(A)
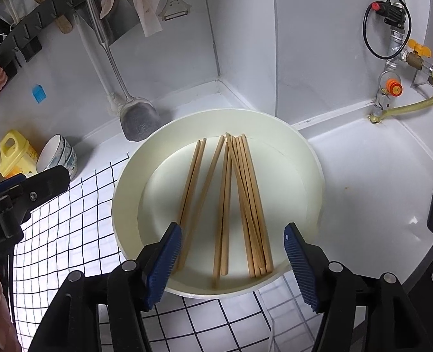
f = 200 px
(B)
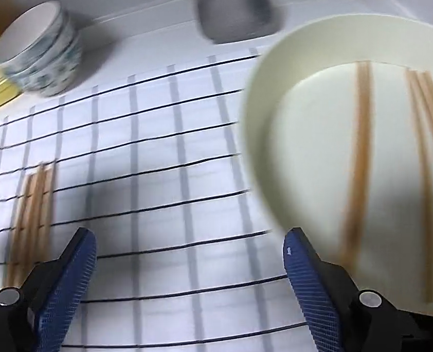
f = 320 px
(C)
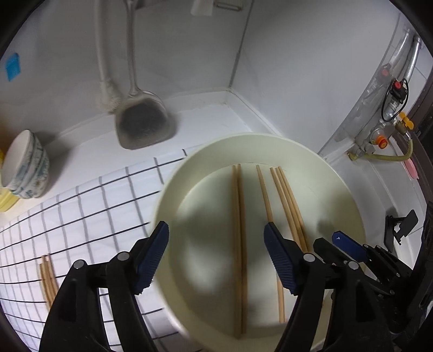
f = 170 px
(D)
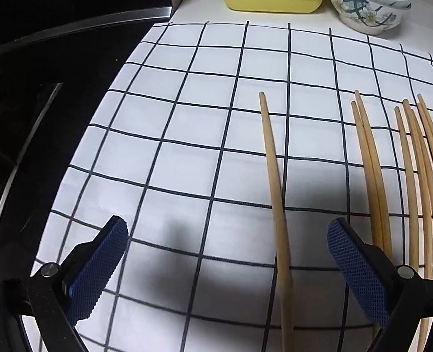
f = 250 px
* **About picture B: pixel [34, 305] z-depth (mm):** 68
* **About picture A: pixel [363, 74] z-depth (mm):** 285
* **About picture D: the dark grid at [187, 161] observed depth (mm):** 181
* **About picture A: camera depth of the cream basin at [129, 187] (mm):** 295
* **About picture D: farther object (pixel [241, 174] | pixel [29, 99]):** pixel [29, 99]
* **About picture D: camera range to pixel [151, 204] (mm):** 167
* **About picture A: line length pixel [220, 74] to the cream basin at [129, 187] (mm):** 377
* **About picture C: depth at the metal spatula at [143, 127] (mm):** 241
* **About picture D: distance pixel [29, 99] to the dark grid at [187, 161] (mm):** 245
